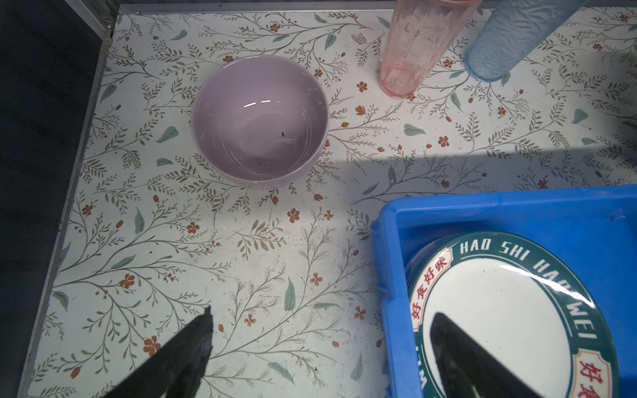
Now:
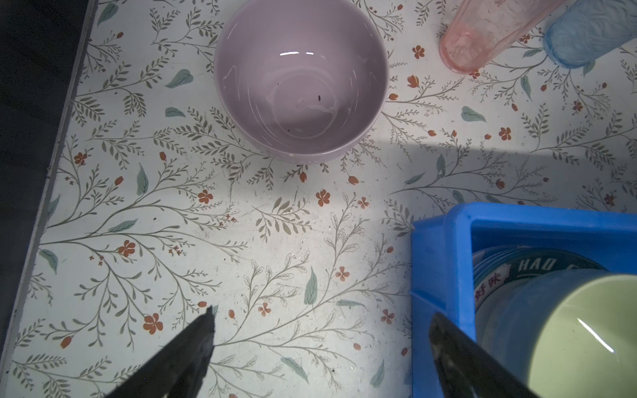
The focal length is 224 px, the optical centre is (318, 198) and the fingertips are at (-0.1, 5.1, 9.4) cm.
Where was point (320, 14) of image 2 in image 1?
[270, 72]
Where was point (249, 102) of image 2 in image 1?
[222, 146]
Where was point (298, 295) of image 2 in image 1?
[279, 303]
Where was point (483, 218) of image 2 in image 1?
[405, 210]
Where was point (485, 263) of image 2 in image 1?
[429, 250]
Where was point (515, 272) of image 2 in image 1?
[458, 255]
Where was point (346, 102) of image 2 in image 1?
[303, 134]
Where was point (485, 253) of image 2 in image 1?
[434, 243]
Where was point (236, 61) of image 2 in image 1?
[209, 116]
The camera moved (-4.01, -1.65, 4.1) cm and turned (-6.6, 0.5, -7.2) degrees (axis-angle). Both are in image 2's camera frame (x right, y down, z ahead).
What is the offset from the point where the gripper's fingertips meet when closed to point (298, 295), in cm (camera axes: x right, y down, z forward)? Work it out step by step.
Same point in image 1: (279, 303)
Lens distortion: small
Corrected for the turn = (279, 303) rotated by (6.6, -0.5, 7.2) degrees = (268, 268)
Shift in x = 268 − 298 = -30 px
Pixels from centre = 268 − 318 = -50 px
Depth = (focal length × move right − pixels from centre × move ahead) ÷ shift = (224 × (-4.01) − (-50) × 4.1) ÷ (-30) = (-898.24 − (-205)) ÷ (-30) = -693.24 ÷ (-30) = 23.1 cm
Right of the camera ≈ -2.1 cm
Down from the camera ≈ 9.3 cm
From the fingertips = (right, down, depth) − fingertips = (-2.1, 9.3, 23.1) − (-0.1, 5.1, 9.4) = (-2.0, 4.2, 13.7) cm
If I closed now, would that point be between the fingertips? no
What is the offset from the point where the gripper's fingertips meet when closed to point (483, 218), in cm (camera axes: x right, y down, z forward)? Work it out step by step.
Same point in image 1: (405, 210)
Lens distortion: small
Corrected for the turn = (405, 210) rotated by (6.6, -0.5, 7.2) degrees = (402, 195)
Shift in x = 402 − 483 = -81 px
Pixels from centre = 402 − 318 = 84 px
Depth = (focal length × move right − pixels from centre × move ahead) ÷ shift = (224 × (-4.01) − 84 × 4.1) ÷ (-81) = (-898.24 − 344.4) ÷ (-81) = -1242.64 ÷ (-81) = 15.3 cm
Right of the camera = (x − centre x) × depth ÷ focal length = (483 − 318) × 15.3 ÷ 224 = 11.3 cm
Down from the camera = (y − centre y) × depth ÷ focal length = (218 − 198) × 15.3 ÷ 224 = 1.4 cm
From the fingertips = (right, down, depth) − fingertips = (11.3, 1.4, 15.3) − (-0.1, 5.1, 9.4) = (11.4, -3.7, 5.9) cm
If I closed now, would that point be between the fingertips? no
